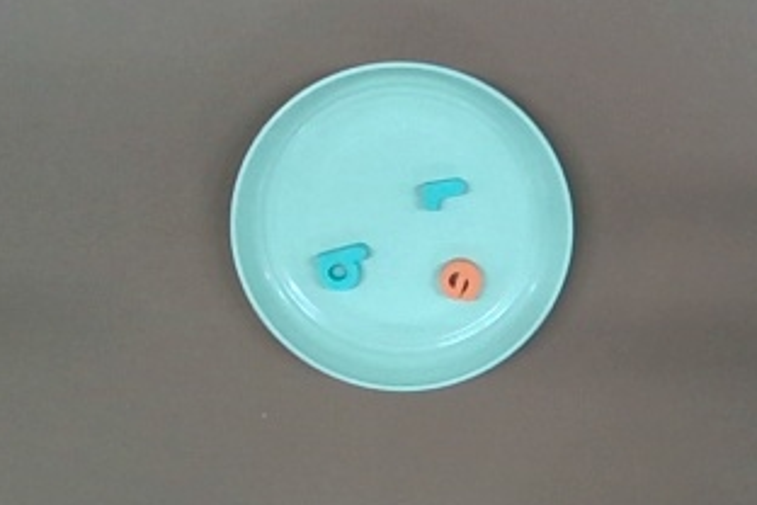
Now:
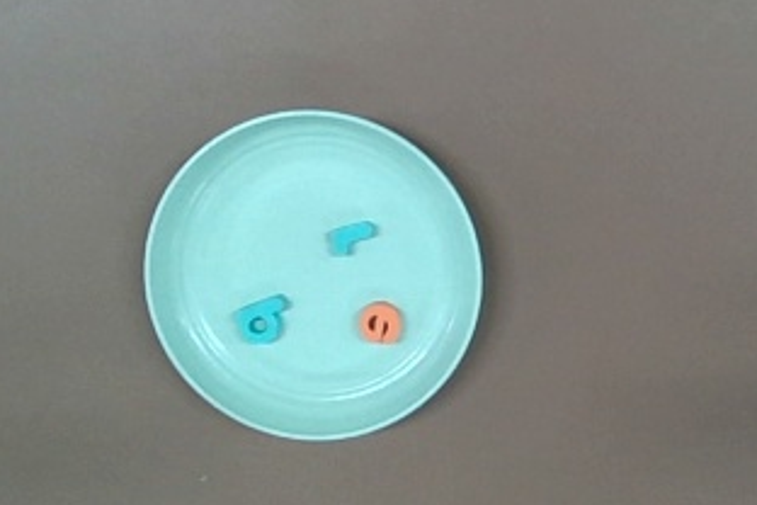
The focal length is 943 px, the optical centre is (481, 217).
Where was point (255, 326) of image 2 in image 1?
[334, 273]
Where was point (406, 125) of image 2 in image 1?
[509, 83]
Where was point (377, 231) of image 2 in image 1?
[467, 189]
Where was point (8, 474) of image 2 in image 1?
[65, 396]
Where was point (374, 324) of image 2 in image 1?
[455, 280]
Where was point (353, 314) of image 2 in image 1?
[434, 269]
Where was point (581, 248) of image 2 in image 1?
[668, 224]
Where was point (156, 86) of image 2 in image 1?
[253, 18]
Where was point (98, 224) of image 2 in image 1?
[179, 155]
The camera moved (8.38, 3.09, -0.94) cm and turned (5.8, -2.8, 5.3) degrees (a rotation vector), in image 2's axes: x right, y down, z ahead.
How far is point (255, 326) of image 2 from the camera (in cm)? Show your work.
Match in image 1: (334, 273)
Lens distortion: small
With the camera's turn undone = (334, 273) rotated by (-5.8, 2.8, -5.3) degrees = (390, 380)
Parallax in x = 390 − 255 = 135 px
Pixels from centre = 390 − 481 = -91 px
Depth = (focal length × move right − pixels from centre × move ahead) ÷ parallax = (943 × 8.38 − (-91) × (-0.94)) ÷ 135 = (7902.34 − 85.54) ÷ 135 = 7816.8 ÷ 135 = 57.9 cm
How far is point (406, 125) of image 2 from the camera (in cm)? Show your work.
Match in image 1: (509, 83)
Lens distortion: small
With the camera's turn undone = (509, 83) rotated by (-5.8, 2.8, -5.3) degrees = (547, 175)
Parallax in x = 547 − 406 = 141 px
Pixels from centre = 547 − 481 = 66 px
Depth = (focal length × move right − pixels from centre × move ahead) ÷ parallax = (943 × 8.38 − 66 × (-0.94)) ÷ 141 = (7902.34 − (-62.04)) ÷ 141 = 7964.38 ÷ 141 = 56.5 cm
